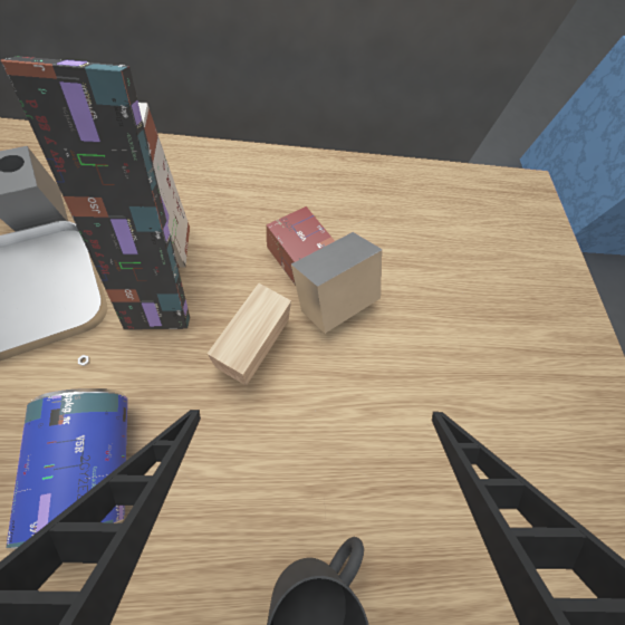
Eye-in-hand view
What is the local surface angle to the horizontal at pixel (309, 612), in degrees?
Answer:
0
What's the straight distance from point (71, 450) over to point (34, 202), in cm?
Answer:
28.8
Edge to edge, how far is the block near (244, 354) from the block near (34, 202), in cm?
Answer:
26.1
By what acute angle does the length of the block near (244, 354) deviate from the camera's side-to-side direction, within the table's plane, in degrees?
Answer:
61
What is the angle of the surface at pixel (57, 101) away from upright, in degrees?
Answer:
22
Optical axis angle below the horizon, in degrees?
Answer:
65
